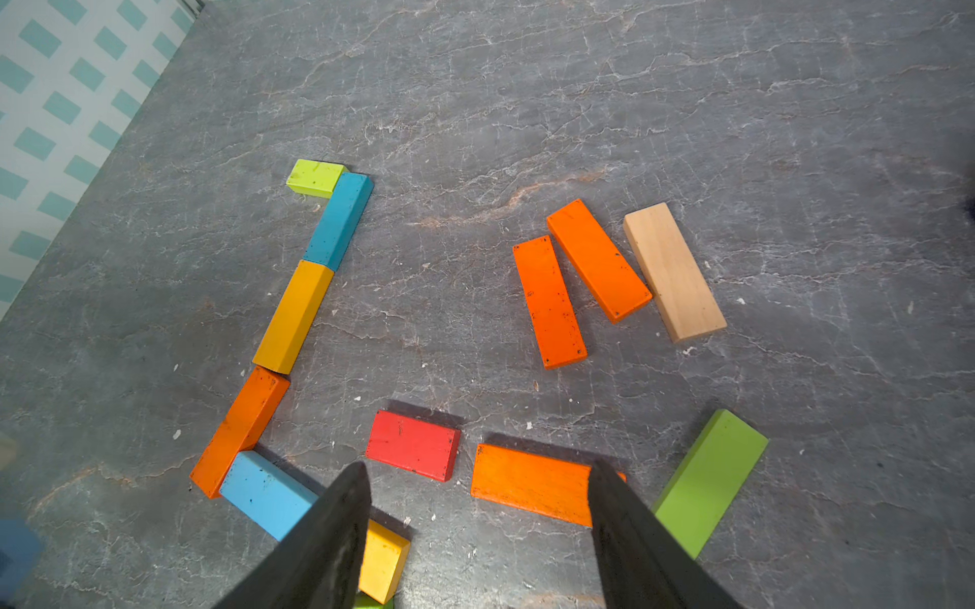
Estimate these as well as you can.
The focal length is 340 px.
Would the tan block at 671,271 make it through a 20 millimeters-wide passage? Format: JSON
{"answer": false}
What's the straight distance from the red block at 411,445 over to the tan block at 671,271? Give it in mm. Format: JSON
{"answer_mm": 207}
Along whichever side is longest, how long is the tan block at 671,271? Give it in mm. Format: JSON
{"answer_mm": 90}
i need the depth for the tan block at 671,271
Give it in mm. Format: JSON
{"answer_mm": 230}
Along the viewing direction, how far away is the orange block at 530,485? Give it in mm. Format: JSON
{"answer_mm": 207}
